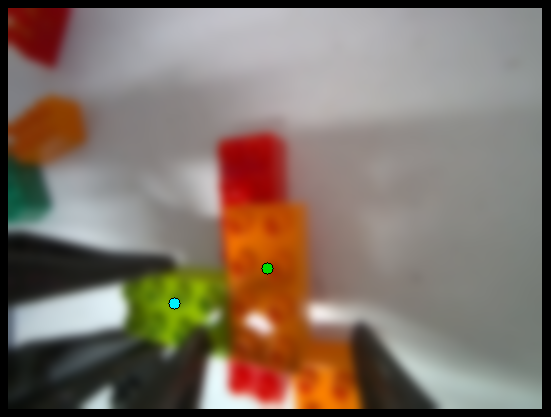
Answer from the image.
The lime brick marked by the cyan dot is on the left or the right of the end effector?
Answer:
left
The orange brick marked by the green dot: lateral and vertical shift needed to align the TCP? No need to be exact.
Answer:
left: 1 cm, up: 3 cm
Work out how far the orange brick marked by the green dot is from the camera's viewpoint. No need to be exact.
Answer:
9 cm
